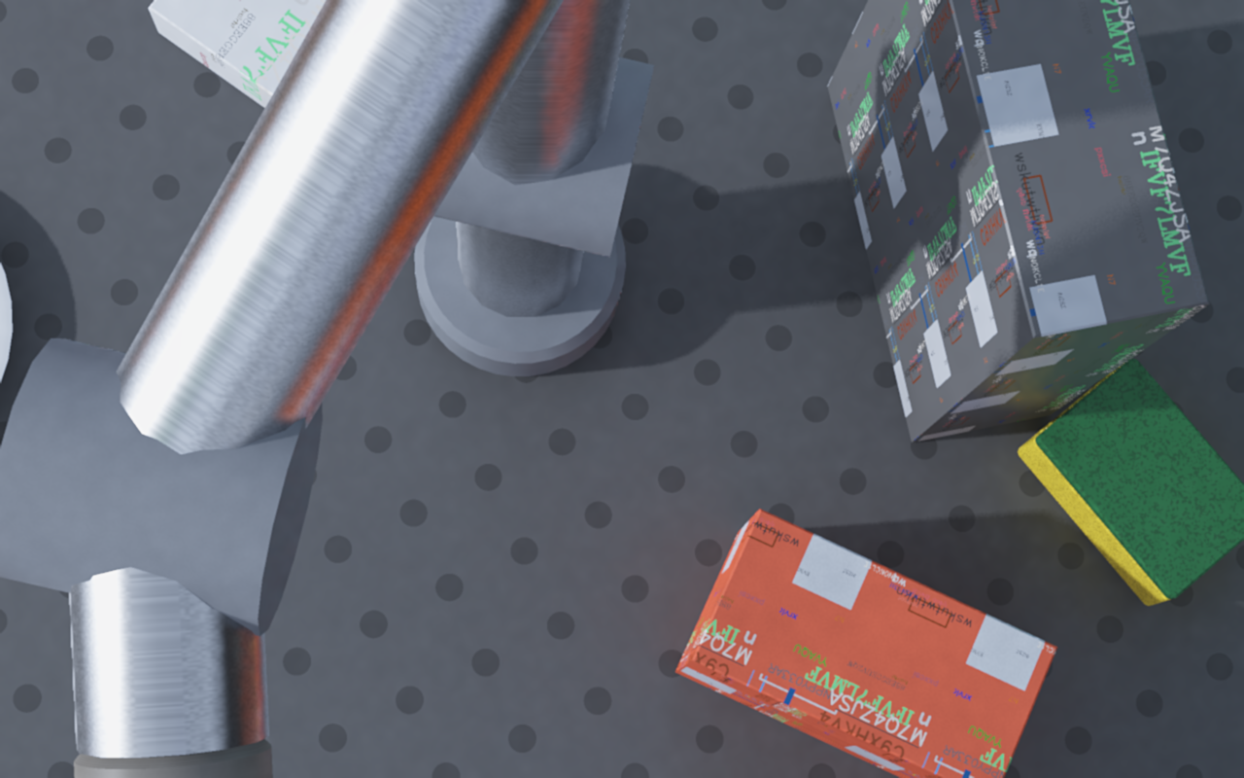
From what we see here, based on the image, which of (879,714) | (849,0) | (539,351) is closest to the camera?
(879,714)

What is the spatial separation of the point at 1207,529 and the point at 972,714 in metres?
0.140

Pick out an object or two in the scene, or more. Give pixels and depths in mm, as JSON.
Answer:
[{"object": "box", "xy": [1011, 201], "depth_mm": 713}]

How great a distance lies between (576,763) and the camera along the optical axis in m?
0.871

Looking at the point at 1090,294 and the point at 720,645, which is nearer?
the point at 1090,294

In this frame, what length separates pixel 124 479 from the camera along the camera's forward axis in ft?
1.780

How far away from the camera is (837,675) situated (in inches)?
31.93

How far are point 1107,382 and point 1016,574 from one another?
0.091 m

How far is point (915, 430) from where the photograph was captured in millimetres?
894

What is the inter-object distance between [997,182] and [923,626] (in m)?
0.193

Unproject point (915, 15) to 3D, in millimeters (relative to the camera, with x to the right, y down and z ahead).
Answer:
(108, -137, 773)

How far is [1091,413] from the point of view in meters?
0.878

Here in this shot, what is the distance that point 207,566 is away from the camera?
54.6cm

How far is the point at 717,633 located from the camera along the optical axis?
31.94 inches

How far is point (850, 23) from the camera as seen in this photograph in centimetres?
94.3

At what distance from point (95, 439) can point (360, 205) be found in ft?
0.309

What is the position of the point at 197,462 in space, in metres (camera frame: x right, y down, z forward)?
(-0.110, 0.019, 0.545)
